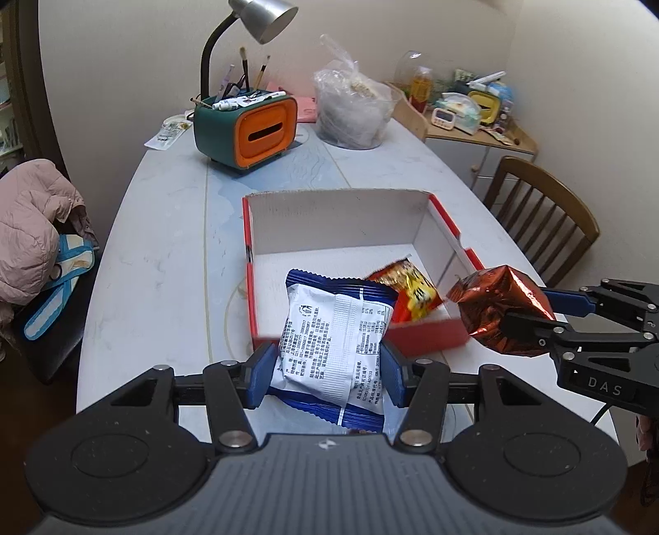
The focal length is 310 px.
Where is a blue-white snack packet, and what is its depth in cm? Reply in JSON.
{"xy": [325, 374], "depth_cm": 13.5}
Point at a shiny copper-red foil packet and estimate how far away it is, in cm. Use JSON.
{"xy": [484, 296], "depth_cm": 18.6}
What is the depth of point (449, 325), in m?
0.31
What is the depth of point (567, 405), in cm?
33.1
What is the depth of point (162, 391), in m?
0.07
